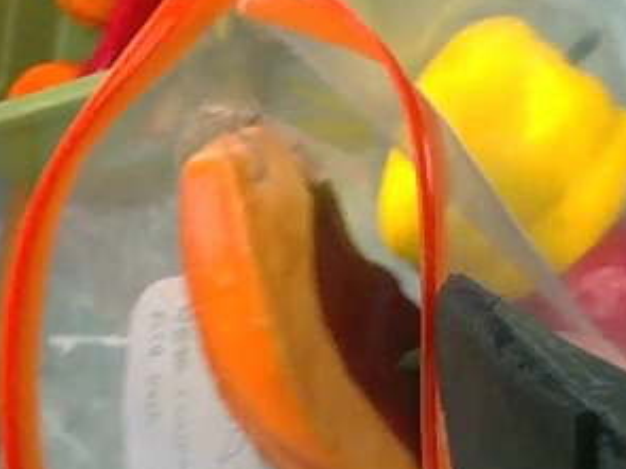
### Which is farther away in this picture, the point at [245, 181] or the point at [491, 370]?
The point at [245, 181].

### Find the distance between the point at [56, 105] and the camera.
0.371 m.

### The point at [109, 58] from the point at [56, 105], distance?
0.124 m.

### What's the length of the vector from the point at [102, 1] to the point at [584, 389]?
0.473 m.

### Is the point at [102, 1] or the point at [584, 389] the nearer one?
The point at [584, 389].

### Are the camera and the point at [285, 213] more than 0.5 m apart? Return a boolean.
False

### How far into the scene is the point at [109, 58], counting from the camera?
0.487 m.

